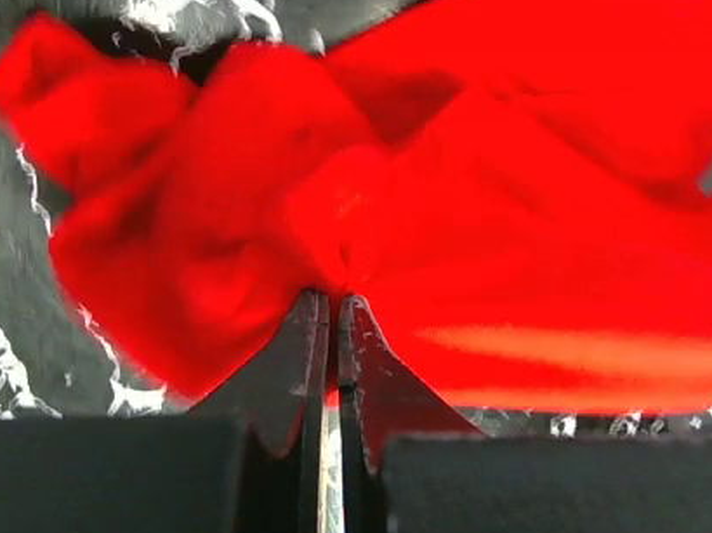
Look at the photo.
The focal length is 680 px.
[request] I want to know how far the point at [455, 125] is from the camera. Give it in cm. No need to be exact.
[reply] 30 centimeters
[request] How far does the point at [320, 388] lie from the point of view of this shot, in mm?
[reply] 91 millimeters
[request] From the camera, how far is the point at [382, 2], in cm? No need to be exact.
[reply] 28 centimeters
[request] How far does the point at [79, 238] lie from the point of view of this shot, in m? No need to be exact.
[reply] 0.23 meters
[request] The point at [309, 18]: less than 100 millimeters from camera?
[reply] no
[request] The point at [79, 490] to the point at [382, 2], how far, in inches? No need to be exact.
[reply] 11 inches
